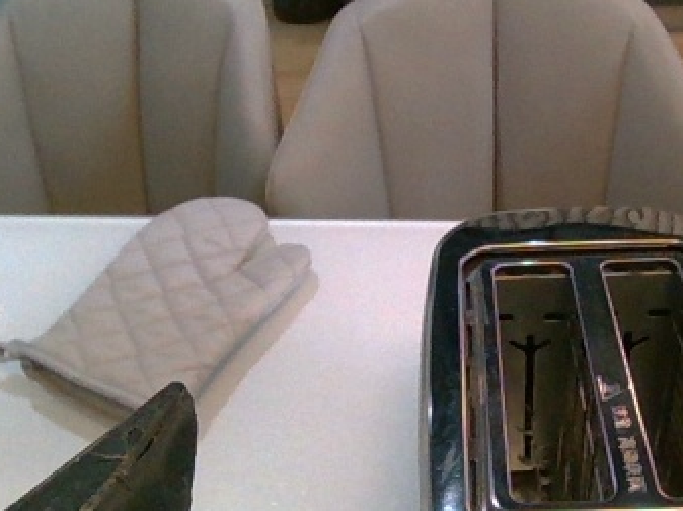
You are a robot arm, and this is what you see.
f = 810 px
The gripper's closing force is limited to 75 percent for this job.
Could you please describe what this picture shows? A light-coloured quilted oven mitt and a dark, shiny two-slot toaster sit on a white table with two padded chairs behind it, and part of a dark gripper shows at the lower left.
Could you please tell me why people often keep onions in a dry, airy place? Dry, moving air helps keep onions from sprouting or rotting.
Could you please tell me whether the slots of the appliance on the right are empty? Yes, the slots look empty.
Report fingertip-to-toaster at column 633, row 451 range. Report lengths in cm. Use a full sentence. The gap between the jaw tips and the toaster at column 633, row 451 is about 21.2 centimeters.
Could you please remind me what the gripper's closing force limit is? The closing force is limited to 75 percent.
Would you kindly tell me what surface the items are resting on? They are resting on a white tabletop.
